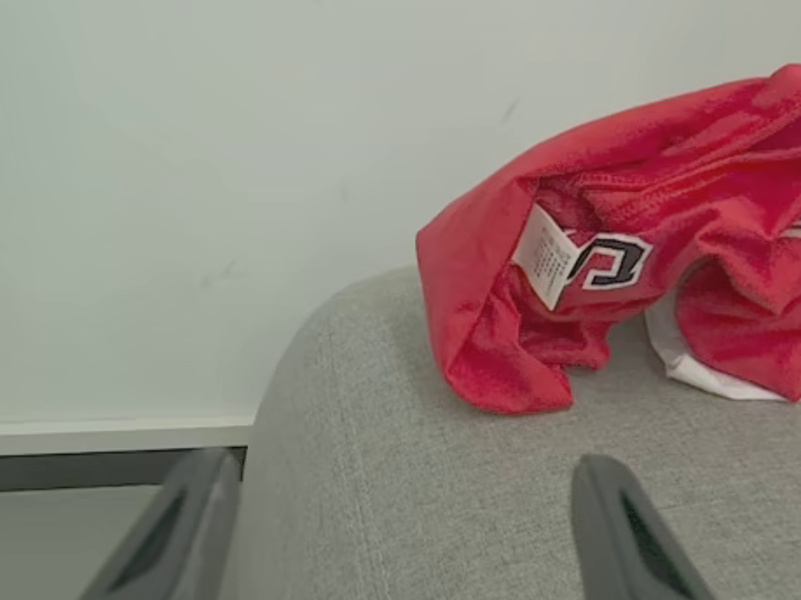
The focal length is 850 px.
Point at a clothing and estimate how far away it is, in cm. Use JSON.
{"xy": [753, 201], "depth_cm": 28.3}
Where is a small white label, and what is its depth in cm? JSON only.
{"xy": [543, 257], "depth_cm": 30.0}
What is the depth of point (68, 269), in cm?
65.3
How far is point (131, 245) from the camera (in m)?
0.650
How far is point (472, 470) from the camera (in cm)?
30.0
